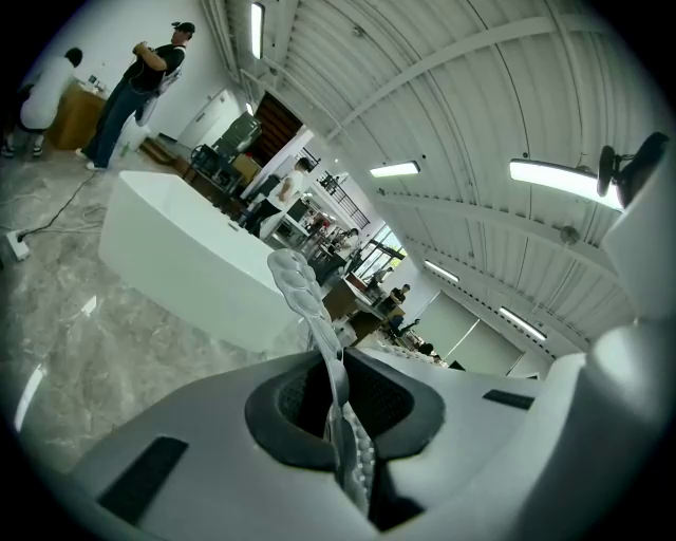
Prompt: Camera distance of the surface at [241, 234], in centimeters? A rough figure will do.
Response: 119

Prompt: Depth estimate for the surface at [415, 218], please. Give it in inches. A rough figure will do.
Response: 140

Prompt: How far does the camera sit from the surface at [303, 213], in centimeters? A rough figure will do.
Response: 388

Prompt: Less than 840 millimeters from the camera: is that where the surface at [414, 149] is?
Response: no

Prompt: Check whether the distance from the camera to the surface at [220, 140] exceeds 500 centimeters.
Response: no

